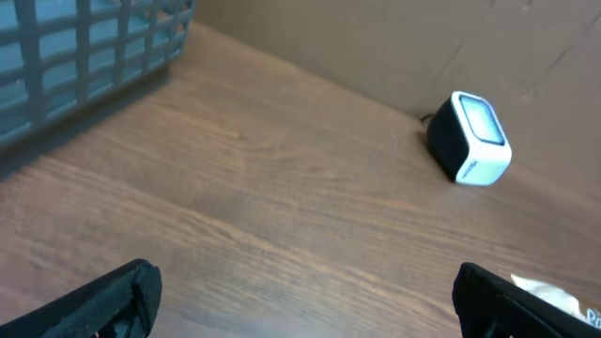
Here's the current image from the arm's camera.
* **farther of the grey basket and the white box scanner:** the white box scanner
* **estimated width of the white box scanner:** 113 mm
